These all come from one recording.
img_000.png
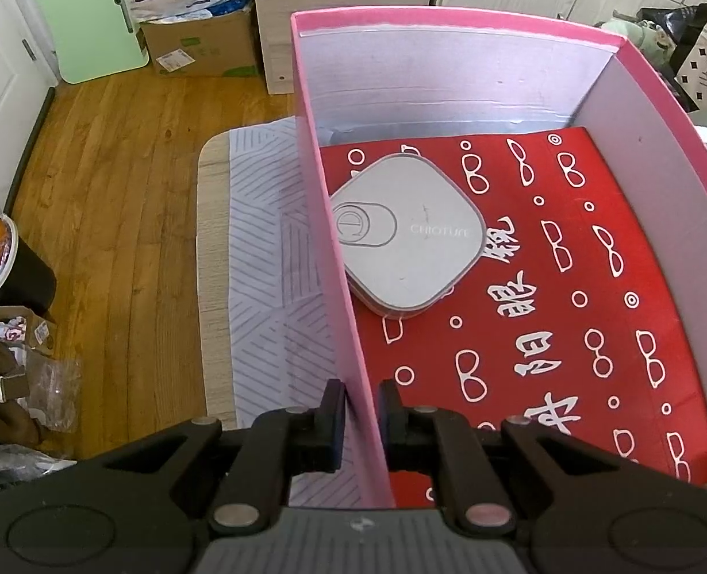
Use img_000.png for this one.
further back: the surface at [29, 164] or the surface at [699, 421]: The surface at [29, 164]
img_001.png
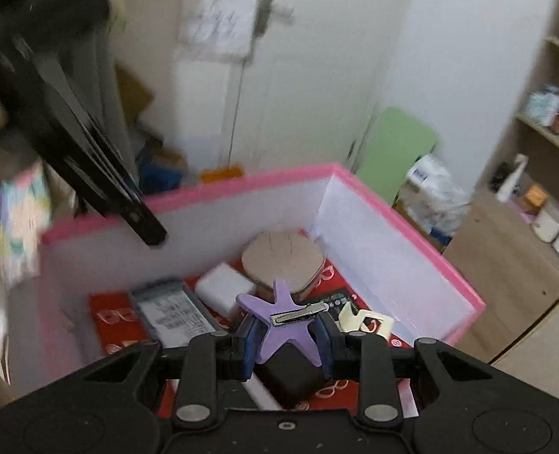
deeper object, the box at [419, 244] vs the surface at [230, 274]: The surface at [230, 274]
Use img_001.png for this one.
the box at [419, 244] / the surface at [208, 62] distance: 112.5cm
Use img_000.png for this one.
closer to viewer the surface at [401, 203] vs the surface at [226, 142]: The surface at [401, 203]
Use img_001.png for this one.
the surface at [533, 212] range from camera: 83.1cm
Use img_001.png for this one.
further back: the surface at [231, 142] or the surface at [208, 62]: The surface at [231, 142]
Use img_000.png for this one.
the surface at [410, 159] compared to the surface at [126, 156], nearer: The surface at [410, 159]
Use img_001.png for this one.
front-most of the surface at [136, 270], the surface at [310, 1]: The surface at [136, 270]
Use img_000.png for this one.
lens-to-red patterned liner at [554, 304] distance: 21.4cm
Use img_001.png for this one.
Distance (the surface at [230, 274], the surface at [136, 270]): 9.0cm
